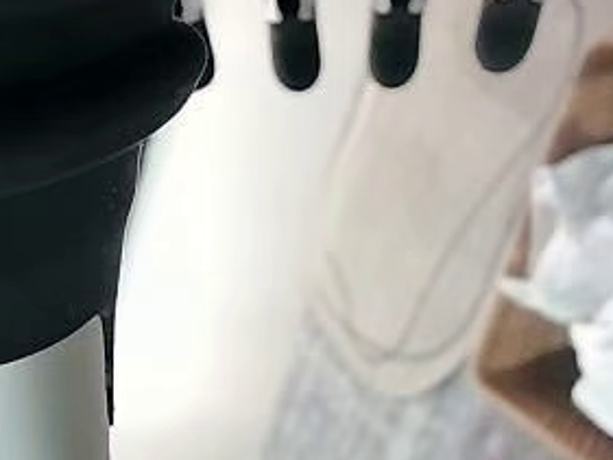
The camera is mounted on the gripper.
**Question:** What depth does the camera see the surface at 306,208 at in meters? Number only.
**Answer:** 1.160

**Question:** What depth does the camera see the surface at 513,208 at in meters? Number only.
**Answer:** 0.792

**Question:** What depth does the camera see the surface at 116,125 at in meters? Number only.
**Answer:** 0.062

